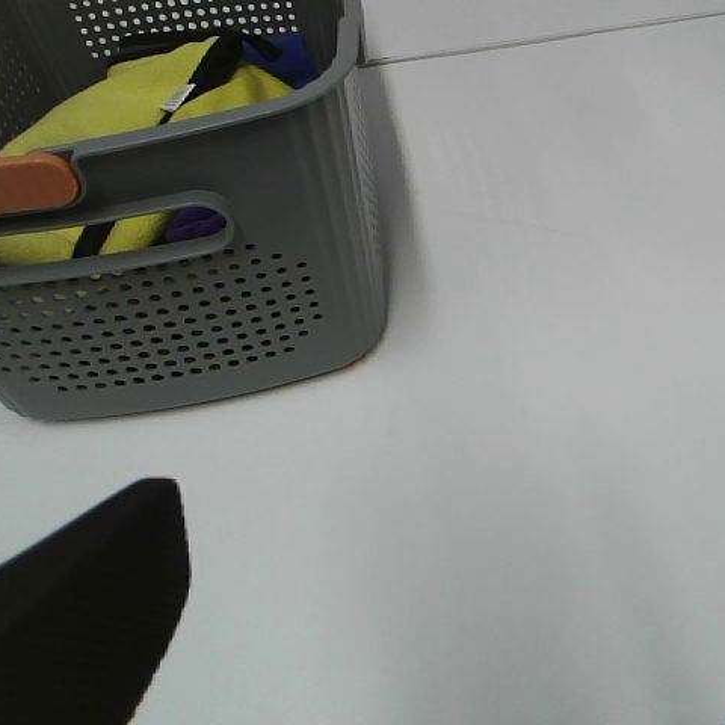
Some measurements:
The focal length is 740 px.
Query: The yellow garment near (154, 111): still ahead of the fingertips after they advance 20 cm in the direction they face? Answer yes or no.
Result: yes
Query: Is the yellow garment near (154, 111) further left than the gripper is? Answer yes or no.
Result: yes
